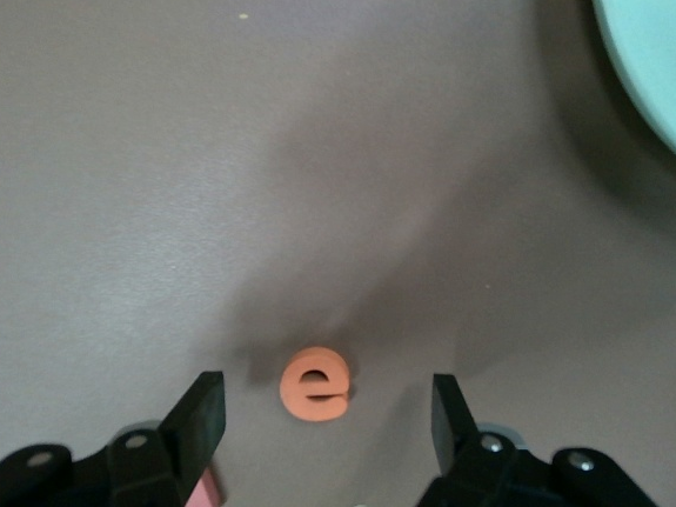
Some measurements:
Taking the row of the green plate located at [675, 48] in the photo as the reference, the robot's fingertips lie below it.
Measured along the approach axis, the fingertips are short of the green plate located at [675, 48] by 0.2 in.
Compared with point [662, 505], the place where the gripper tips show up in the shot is higher.
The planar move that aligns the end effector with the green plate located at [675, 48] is 4.7 in right and 4.8 in up.
